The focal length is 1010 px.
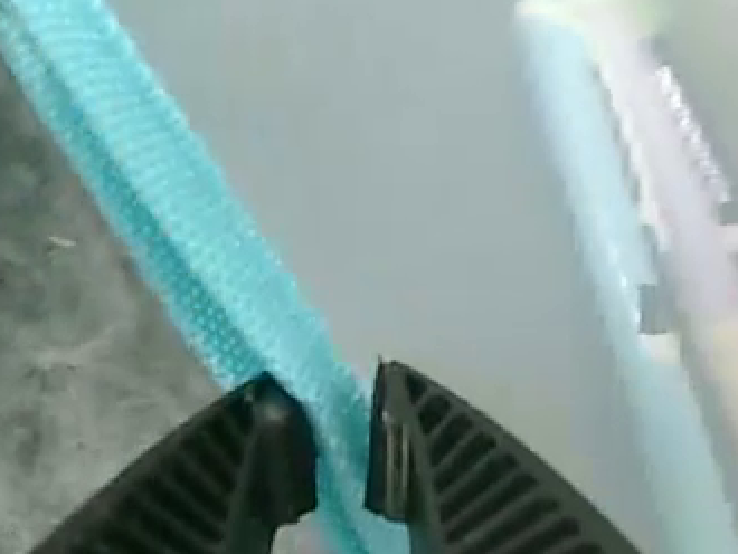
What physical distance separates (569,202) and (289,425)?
0.102m

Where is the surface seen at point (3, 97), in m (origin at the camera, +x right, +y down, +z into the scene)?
(-0.065, -0.032, 0.183)

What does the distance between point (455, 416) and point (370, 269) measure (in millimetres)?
78

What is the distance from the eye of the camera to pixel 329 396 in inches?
5.19

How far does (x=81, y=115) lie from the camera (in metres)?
0.131

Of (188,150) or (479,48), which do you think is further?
(479,48)

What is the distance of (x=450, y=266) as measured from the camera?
196mm

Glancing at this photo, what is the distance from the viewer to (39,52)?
13.1 centimetres

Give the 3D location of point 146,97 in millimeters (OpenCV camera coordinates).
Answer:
(-29, -24, 134)

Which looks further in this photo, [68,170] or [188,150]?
[68,170]

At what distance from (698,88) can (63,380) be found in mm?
139

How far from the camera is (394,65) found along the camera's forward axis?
195mm

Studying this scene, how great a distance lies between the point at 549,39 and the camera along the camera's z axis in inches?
7.96

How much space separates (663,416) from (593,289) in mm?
29

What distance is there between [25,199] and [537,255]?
0.097m

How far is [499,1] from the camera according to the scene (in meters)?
0.200

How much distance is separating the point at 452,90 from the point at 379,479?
10.0 cm

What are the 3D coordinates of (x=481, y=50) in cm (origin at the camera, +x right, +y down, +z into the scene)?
(2.3, -4.6, 19.9)

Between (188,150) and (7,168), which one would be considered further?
(7,168)

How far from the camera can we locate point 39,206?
0.184 meters

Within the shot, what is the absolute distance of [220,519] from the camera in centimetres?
10.2
